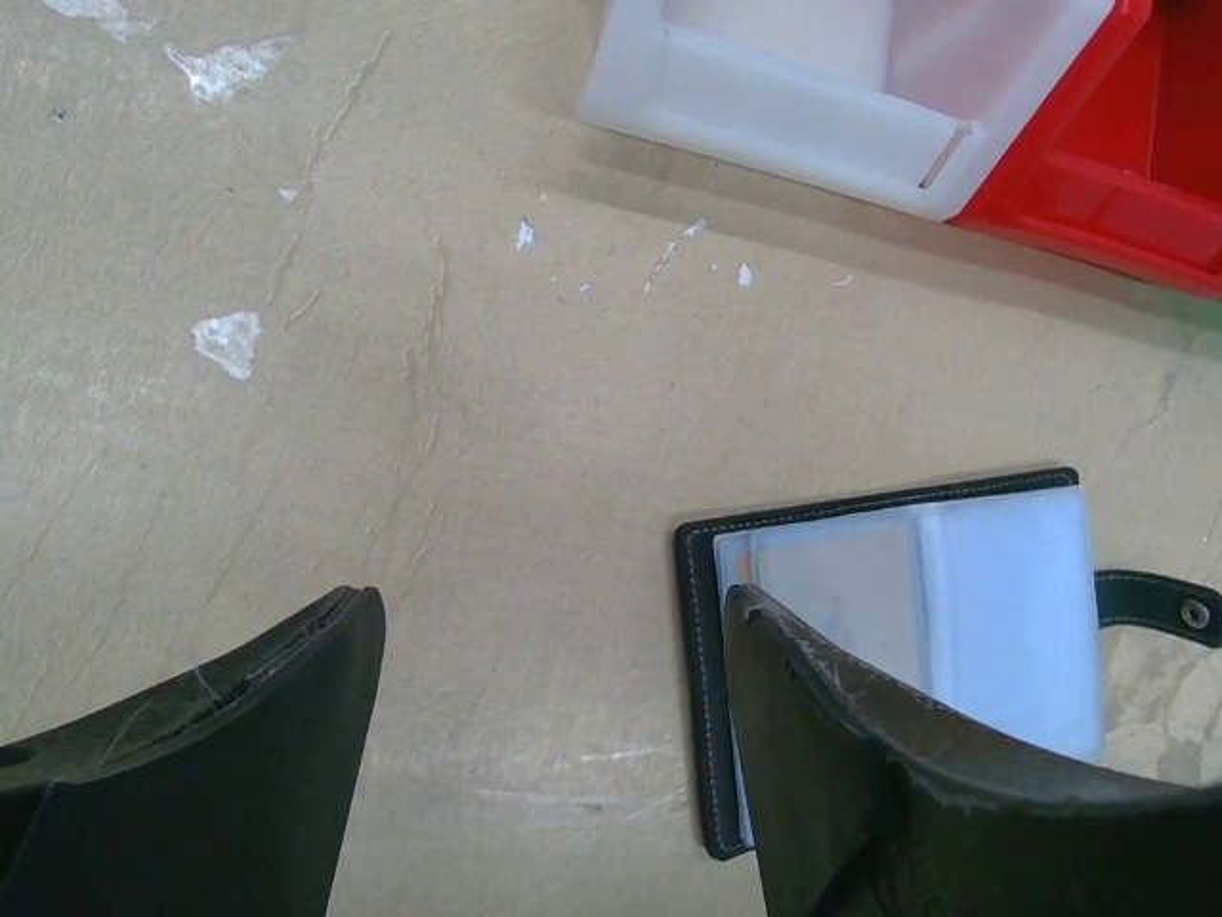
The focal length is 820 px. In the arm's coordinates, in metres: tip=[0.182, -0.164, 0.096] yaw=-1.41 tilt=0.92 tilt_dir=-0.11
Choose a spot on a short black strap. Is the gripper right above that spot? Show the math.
Short black strap: at (1173, 606)
Where the gripper would land: (463, 568)
Gap right in the picture ≈ 0.248 m
Gap up in the picture ≈ -0.019 m
Picture right, in the arm's axes = (cos(yaw), sin(yaw)) = (cos(-1.41), sin(-1.41)) = (0.160, -0.987)
Picture up, in the arm's axes = (-sin(yaw), cos(yaw)) = (0.987, 0.160)
Move = gap right · picture right + gap up · picture up = 0.248 · (0.160, -0.987) + (-0.019) · (0.987, 0.160) = (0.021, -0.248) m
Goal = tip + move = (0.182, -0.164) + (0.021, -0.248) = (0.203, -0.412) m
Length of the move = √(0.021² + (-0.248)²) = 0.249 m
Lined up (within 0.02 m)? 0.249 ≥ 0.02, so no
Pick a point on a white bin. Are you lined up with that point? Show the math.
White bin: at (869, 96)
Where the gripper would land: (463, 568)
Gap right in the picture ≈ 0.100 m
Gap up in the picture ≈ 0.127 m
Picture right, in the arm's axes = (cos(yaw), sin(yaw)) = (cos(-1.41), sin(-1.41)) = (0.160, -0.987)
Picture up, in the arm's axes = (-sin(yaw), cos(yaw)) = (0.987, 0.160)
Move = gap right · picture right + gap up · picture up = 0.100 · (0.160, -0.987) + 0.127 · (0.987, 0.160) = (0.141, -0.078) m
Goal = tip + move = (0.182, -0.164) + (0.141, -0.078) = (0.323, -0.242) m
Length of the move = √(0.141² + (-0.078)²) = 0.161 m
Lined up (within 0.02 m)? 0.161 ≥ 0.02, so no
